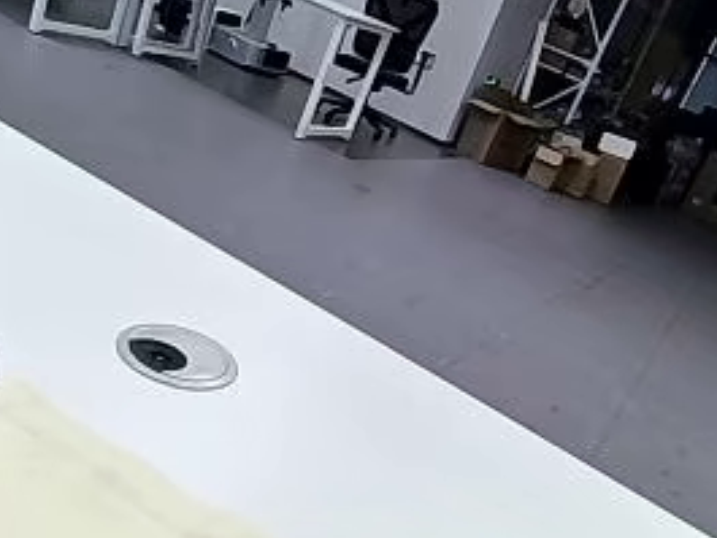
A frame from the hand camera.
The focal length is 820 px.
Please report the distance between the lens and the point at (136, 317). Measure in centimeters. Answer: about 42 cm
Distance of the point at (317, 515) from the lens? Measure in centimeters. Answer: about 32 cm
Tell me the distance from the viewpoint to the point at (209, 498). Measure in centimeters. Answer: about 31 cm
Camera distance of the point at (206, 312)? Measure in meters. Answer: about 0.45 m
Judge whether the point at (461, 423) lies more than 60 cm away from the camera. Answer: no
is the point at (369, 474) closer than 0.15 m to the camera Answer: no
